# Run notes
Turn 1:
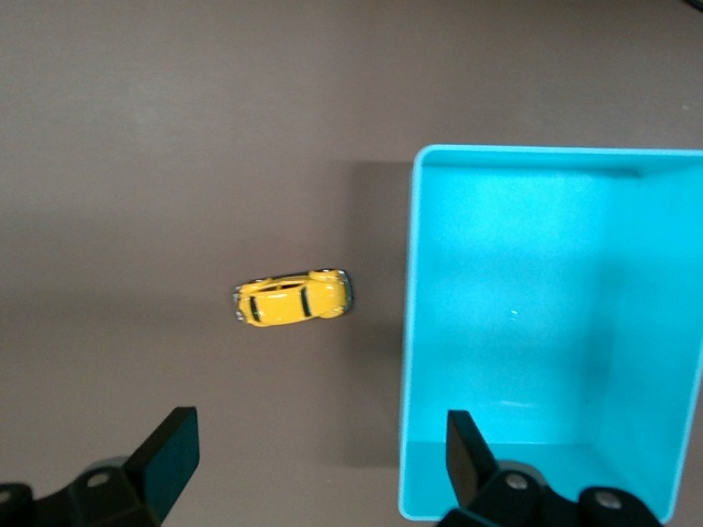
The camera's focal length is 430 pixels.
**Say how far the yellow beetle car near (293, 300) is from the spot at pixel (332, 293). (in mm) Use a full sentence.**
The estimated distance from the spot at pixel (332, 293) to the yellow beetle car near (293, 300) is 36 millimetres.

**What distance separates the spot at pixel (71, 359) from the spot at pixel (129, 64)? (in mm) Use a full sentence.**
The straight-line distance between the spot at pixel (71, 359) and the spot at pixel (129, 64) is 302 millimetres.

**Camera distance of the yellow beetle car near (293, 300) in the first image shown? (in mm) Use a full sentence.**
The camera sees the yellow beetle car near (293, 300) in the first image shown at a depth of 396 millimetres.

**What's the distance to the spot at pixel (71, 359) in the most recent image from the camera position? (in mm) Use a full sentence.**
The z-distance from the camera to the spot at pixel (71, 359) in the most recent image is 442 millimetres.

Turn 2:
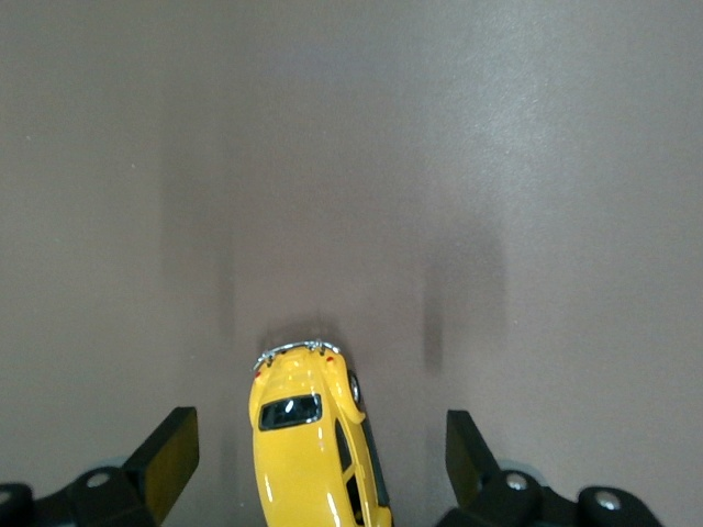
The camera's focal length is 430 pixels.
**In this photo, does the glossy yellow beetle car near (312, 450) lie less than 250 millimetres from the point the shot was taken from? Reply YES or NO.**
YES.

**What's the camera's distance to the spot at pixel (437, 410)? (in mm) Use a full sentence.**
Measured from the camera, the spot at pixel (437, 410) is 180 millimetres away.

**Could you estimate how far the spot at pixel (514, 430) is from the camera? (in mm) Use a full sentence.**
Seen from the camera, the spot at pixel (514, 430) lies at a depth of 174 millimetres.

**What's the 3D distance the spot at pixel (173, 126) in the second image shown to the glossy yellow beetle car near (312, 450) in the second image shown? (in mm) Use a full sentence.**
The segment joining the spot at pixel (173, 126) in the second image shown and the glossy yellow beetle car near (312, 450) in the second image shown has a length of 160 millimetres.

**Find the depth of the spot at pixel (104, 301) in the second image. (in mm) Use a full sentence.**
The spot at pixel (104, 301) in the second image appears at a camera distance of 209 millimetres.

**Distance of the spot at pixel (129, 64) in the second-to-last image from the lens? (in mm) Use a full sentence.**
From the lens, the spot at pixel (129, 64) in the second-to-last image is about 383 millimetres away.

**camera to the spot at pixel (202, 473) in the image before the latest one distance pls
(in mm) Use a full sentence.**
Judging by eye, the spot at pixel (202, 473) in the image before the latest one is 468 millimetres from the camera.

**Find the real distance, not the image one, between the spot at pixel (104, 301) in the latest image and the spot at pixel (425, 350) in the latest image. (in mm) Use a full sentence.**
The vector from the spot at pixel (104, 301) in the latest image to the spot at pixel (425, 350) in the latest image has a length of 158 millimetres.

